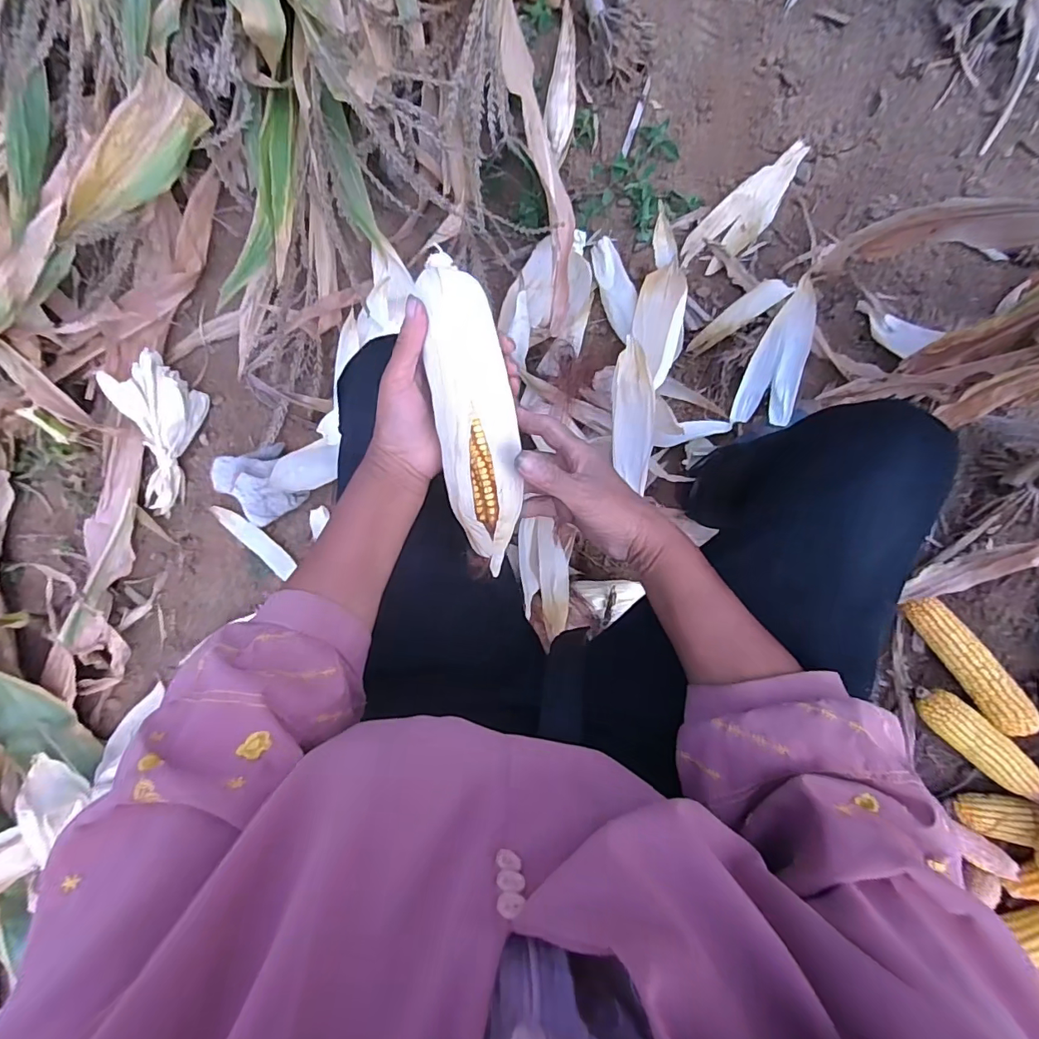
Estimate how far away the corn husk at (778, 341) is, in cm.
71.6
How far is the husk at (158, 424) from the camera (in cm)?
87.4
